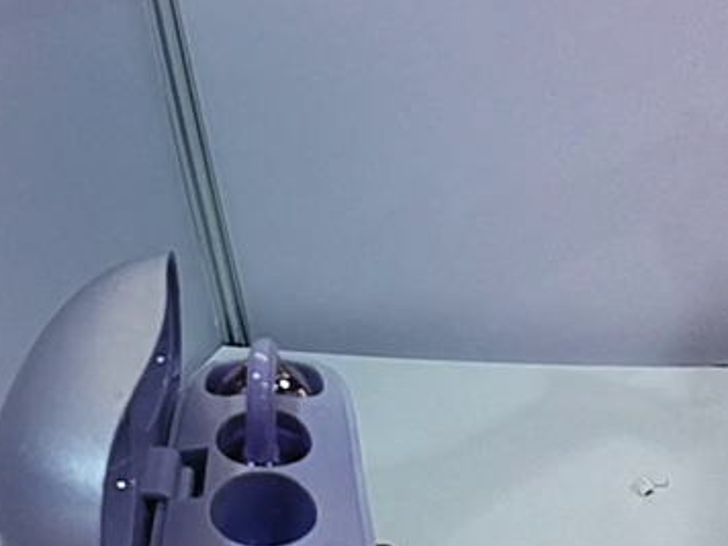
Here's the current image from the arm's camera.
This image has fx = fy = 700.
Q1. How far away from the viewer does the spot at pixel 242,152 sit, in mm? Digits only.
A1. 857

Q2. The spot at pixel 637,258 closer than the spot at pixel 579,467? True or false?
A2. False

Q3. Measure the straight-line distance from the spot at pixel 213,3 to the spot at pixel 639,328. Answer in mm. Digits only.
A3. 642

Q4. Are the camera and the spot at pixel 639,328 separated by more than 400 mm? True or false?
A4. True

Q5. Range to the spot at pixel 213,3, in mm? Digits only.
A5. 781

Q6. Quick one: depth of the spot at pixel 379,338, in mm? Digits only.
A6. 909

